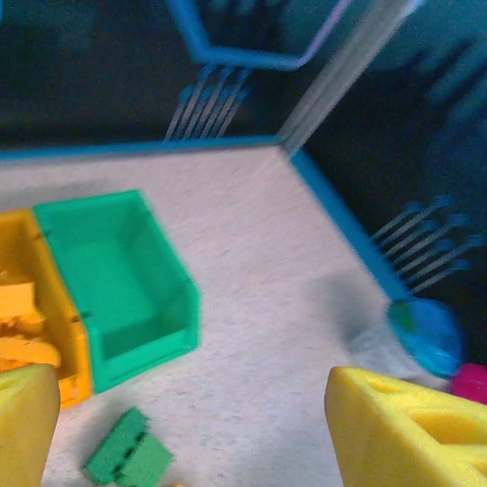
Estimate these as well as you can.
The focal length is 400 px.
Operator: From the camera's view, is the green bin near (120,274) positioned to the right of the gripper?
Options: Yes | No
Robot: No
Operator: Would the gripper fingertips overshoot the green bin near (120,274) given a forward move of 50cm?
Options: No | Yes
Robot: Yes
